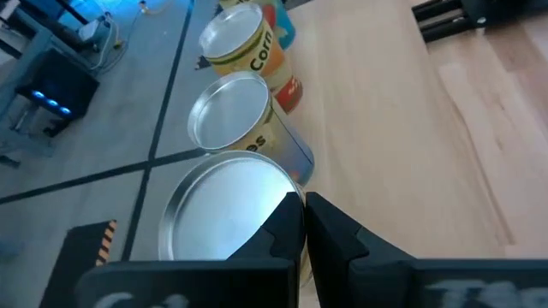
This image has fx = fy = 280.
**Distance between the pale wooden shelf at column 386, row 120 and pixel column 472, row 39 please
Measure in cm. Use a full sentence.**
Taking depth into account, the pale wooden shelf at column 386, row 120 and pixel column 472, row 39 are 29.2 centimetres apart.

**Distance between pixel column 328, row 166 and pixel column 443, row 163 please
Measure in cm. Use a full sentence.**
Taking depth into account, pixel column 328, row 166 and pixel column 443, row 163 are 8.7 centimetres apart.

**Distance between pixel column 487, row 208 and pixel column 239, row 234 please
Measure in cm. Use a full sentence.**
Taking depth into account, pixel column 487, row 208 and pixel column 239, row 234 are 16.6 centimetres apart.

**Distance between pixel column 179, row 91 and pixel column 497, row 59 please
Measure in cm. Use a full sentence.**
Taking depth into account, pixel column 179, row 91 and pixel column 497, row 59 are 209.6 centimetres apart.

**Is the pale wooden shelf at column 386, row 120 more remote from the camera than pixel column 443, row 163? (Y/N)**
Y

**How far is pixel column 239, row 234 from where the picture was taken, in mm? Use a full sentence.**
The distance between the lens and pixel column 239, row 234 is 117 millimetres.

